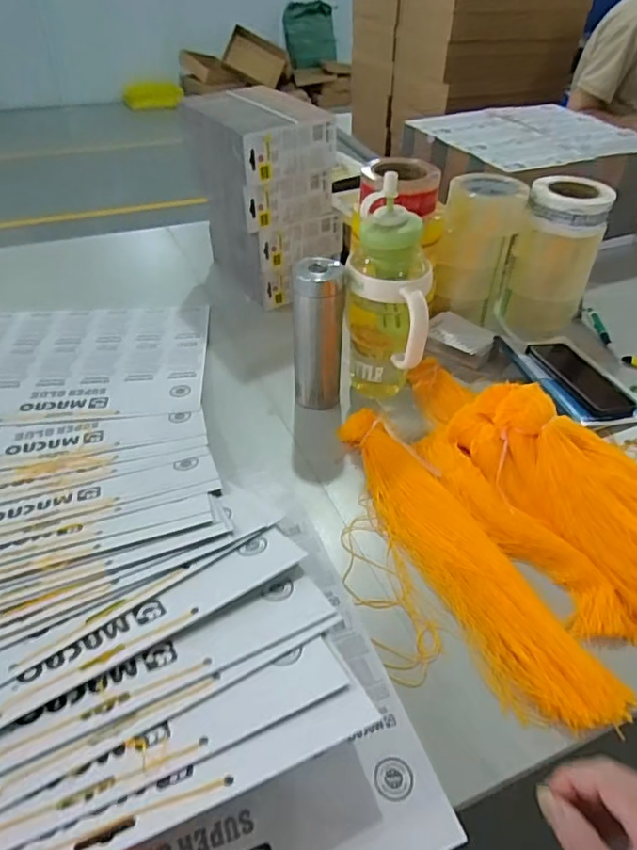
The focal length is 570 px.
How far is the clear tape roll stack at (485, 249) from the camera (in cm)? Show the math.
Edge pixels: (498, 173), (468, 320)
Physical span: about 23.7 cm
Span in pixels = sqrt((498 - 468)^2 + (320 - 173)^2) = 150 px
Depth = focal length * physical span / span in pixels = 570 * 23.7 / 150 = 90.1 cm
